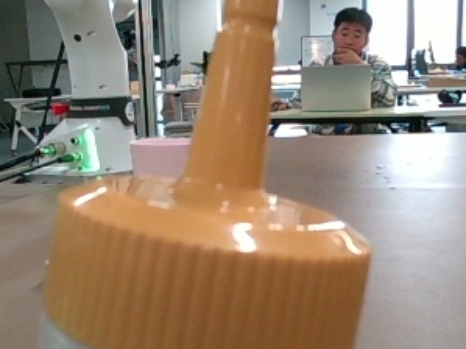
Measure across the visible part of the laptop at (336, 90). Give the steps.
Actual size: about 19.6 cm
Edges: (336, 66), (336, 109)
Apparent size = 109 - 66 = 43 px
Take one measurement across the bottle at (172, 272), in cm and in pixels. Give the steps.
Actual size: about 5.1 cm
Edges: (49, 258), (362, 295)
Apparent size = sqrt((362 - 49)^2 + (295 - 258)^2) = 315 px
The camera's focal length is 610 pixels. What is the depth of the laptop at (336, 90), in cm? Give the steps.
Distance from the camera = focal length * actual size / apparent size = 610 * 19.6 / 43 = 278.0 cm
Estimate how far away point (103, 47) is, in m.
1.089
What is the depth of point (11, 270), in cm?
59.6
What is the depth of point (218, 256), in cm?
8.4
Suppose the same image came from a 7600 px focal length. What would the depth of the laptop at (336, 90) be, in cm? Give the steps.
Distance from the camera = focal length * actual size / apparent size = 7600 * 19.6 / 43 = 3464.2 cm
